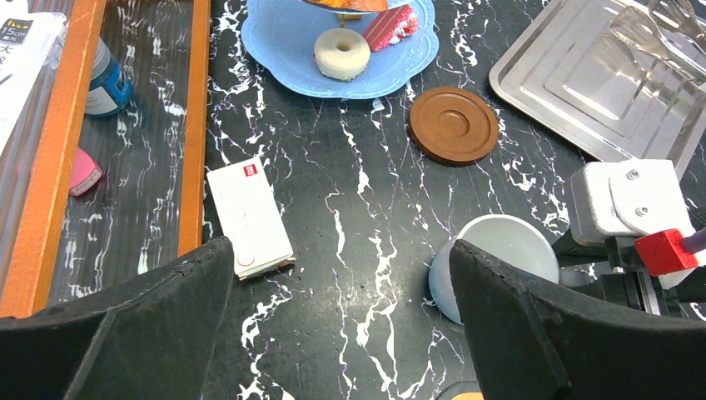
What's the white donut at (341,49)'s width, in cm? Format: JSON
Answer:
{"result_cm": 6.8}
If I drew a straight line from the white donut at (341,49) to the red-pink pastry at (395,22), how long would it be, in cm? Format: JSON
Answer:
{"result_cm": 8.2}
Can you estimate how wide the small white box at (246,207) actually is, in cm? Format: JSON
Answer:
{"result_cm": 5.5}
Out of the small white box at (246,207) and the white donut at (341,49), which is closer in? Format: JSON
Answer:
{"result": "small white box"}
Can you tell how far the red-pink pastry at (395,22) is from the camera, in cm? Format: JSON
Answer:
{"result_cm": 46.2}
